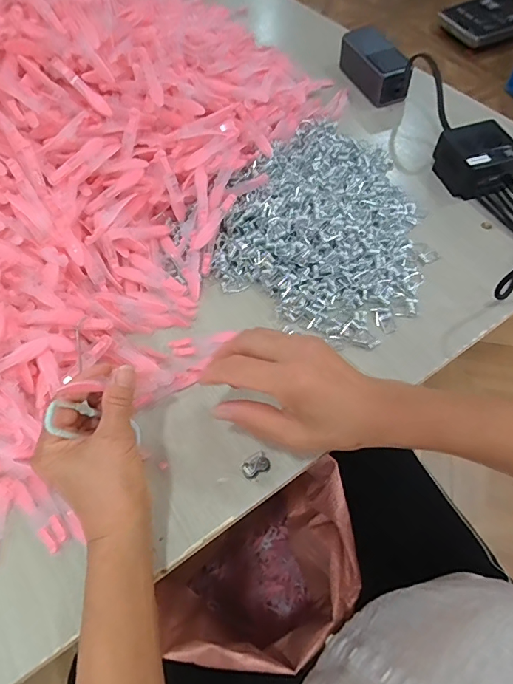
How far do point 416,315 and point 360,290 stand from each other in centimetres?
6.3

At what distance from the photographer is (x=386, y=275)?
0.462m

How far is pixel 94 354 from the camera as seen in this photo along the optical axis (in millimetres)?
409

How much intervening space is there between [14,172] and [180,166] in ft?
0.559

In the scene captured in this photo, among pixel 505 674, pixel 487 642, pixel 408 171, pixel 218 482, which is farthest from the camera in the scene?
pixel 408 171

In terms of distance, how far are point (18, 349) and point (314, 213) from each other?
0.324 meters

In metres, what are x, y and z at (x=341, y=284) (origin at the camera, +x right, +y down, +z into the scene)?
(0.091, -0.062, 0.452)

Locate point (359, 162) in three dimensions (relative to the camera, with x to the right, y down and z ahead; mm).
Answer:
(133, -232, 547)

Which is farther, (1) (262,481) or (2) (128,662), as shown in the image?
(1) (262,481)

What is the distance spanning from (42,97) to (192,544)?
1.562 ft

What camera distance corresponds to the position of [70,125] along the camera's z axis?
0.461 m

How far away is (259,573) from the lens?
0.858 m

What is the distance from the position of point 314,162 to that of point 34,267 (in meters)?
0.347

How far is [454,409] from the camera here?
316mm

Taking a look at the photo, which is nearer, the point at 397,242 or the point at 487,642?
the point at 487,642

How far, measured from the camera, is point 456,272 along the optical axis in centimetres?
47.0

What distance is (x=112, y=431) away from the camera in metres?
0.305

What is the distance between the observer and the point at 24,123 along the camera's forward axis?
0.441 metres

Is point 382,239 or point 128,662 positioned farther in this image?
point 382,239

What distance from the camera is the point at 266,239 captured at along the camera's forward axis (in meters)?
0.466

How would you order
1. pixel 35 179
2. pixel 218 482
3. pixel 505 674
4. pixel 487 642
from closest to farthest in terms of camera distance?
1. pixel 505 674
2. pixel 487 642
3. pixel 218 482
4. pixel 35 179

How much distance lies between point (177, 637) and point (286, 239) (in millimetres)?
514

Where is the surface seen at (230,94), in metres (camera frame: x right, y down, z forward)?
(-0.032, -0.299, 0.512)
